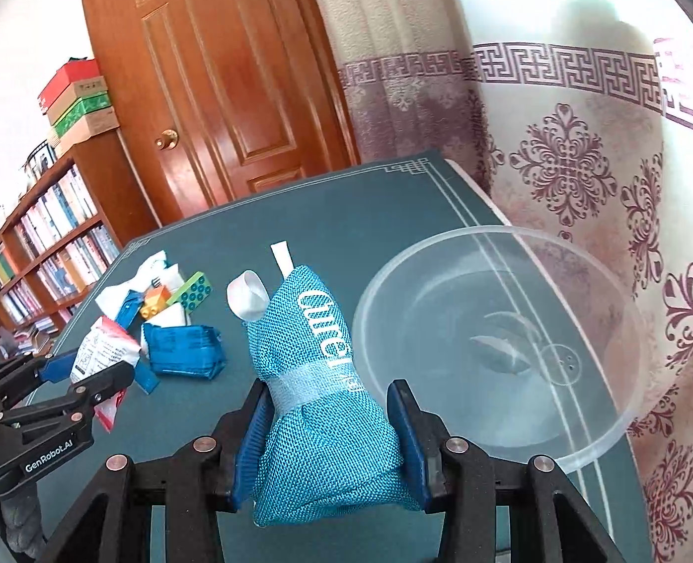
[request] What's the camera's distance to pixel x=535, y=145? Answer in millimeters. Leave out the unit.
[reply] 274
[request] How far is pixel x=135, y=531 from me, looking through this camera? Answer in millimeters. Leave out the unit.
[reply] 40
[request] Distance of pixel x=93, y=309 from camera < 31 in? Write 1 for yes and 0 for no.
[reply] 1
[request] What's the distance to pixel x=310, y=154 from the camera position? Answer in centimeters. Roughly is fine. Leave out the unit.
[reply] 91
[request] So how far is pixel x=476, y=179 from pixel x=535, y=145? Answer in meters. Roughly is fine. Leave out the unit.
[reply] 0.29
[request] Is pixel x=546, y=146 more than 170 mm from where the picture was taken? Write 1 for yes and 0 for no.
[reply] 1
